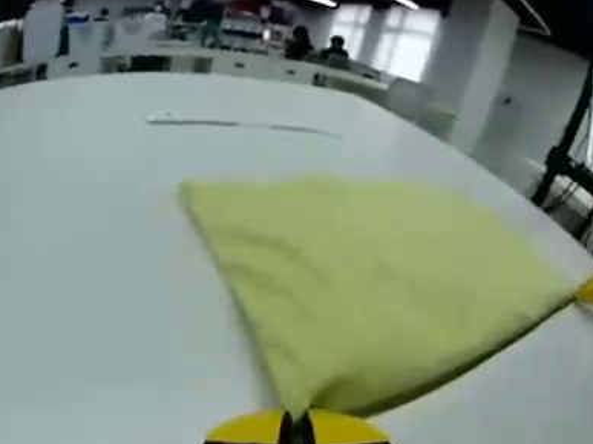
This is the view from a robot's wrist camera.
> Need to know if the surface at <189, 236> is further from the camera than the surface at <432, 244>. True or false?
False
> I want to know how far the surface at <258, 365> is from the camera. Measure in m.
About 0.135 m
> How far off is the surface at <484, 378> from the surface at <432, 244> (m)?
About 0.133 m
